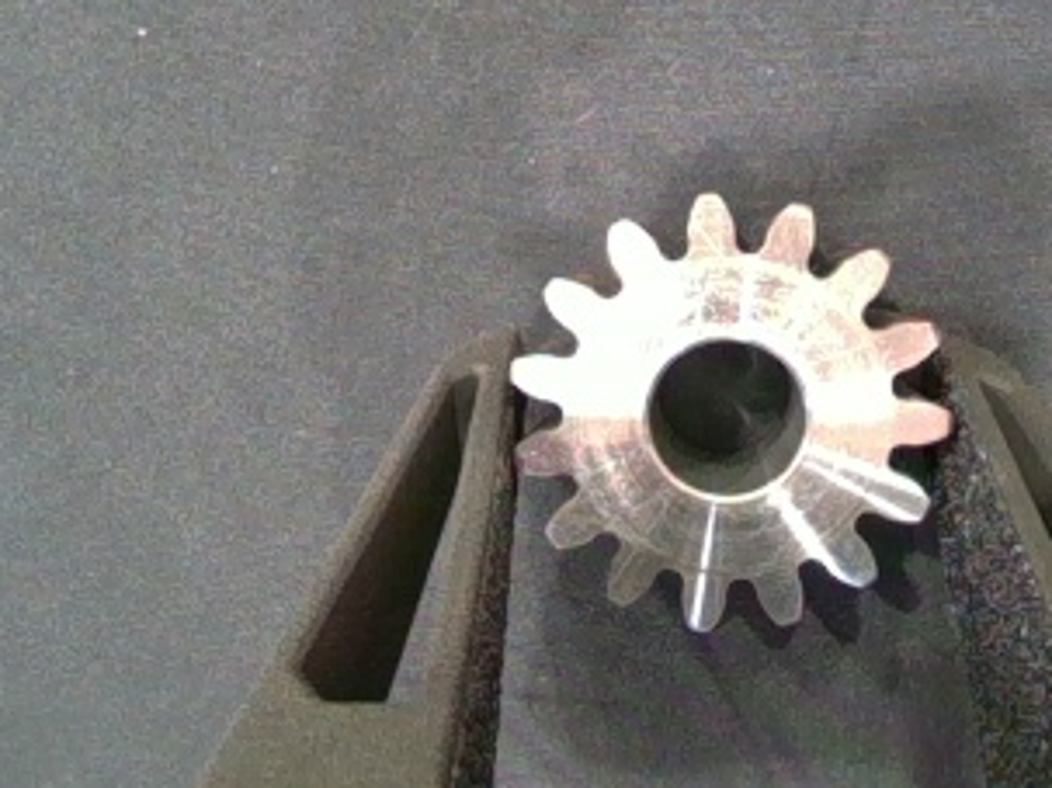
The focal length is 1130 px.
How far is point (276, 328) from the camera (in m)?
0.134
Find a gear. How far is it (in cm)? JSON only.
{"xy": [730, 435], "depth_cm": 12.0}
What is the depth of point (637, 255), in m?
0.105
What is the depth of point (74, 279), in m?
0.135
